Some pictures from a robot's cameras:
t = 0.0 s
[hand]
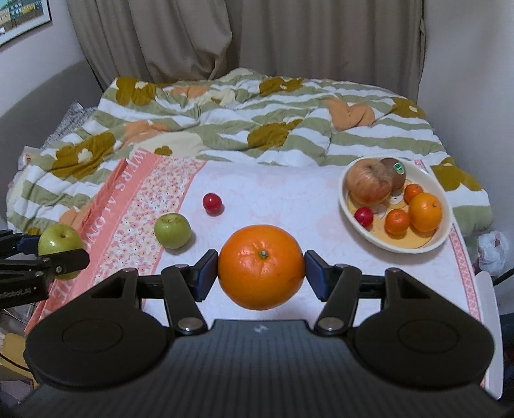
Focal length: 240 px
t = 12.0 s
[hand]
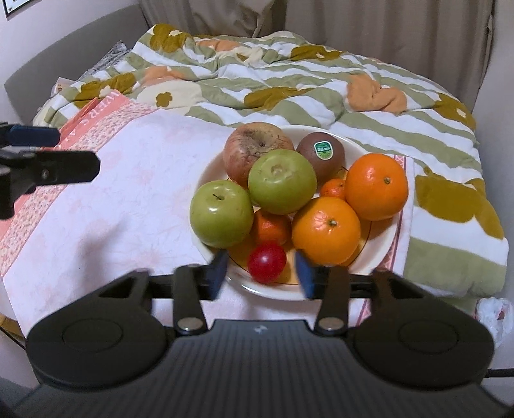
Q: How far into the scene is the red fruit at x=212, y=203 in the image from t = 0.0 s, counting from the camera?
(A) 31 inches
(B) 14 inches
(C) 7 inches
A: (B) 14 inches
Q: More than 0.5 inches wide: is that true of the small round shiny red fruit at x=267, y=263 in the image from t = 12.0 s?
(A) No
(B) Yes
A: (B) Yes
